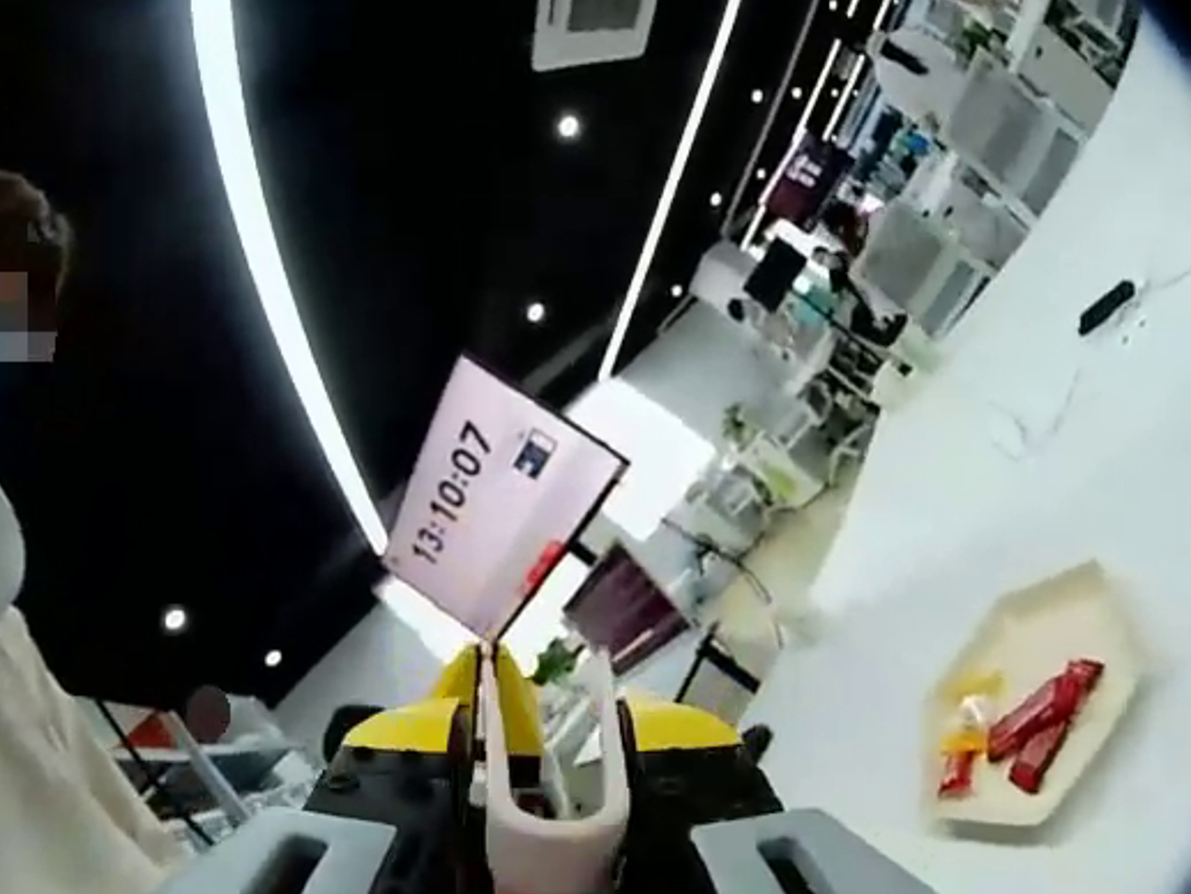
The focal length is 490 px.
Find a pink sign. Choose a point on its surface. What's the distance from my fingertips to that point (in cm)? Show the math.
Where the fingertips would meet: pixel (583, 673), depth ~ 12.8 cm
Pink sign: pixel (505, 478), depth ~ 88.6 cm
Forward = object depth - fingertip depth = 88.6 - 12.8 = 75.8 cm
Right of the fingertips ~ -7.9 cm
Down from the fingertips ~ -5.0 cm
Distance = sqrt(forward**2 + right**2 + down**2) = sqrt(75.8**2 + (-7.9)**2 + (-5.0)**2) = 76.4 cm
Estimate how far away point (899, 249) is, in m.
1.384
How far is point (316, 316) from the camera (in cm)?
211.7
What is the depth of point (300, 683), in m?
4.080
